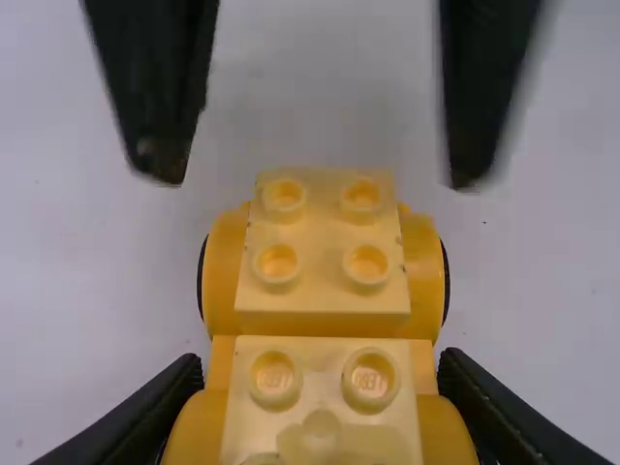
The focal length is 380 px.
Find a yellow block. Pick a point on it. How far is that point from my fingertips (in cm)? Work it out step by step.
Where the fingertips would meet: pixel (320, 373), depth ≈ 9.5 cm
Yellow block: pixel (311, 399), depth ≈ 6.5 cm
Ahead = object depth - fingertip depth = 6.5 - 9.5 = -3.0 cm
Right of the fingertips ≈ -0.2 cm
Down from the fingertips ≈ -0.6 cm
Straight-line distance = √(ahead² + right² + down²) = √((-3.0)² + (-0.2)² + (-0.6)²) = 3.1 cm
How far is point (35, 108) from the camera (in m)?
0.165
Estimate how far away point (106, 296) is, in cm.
11.7
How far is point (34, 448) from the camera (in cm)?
9.5
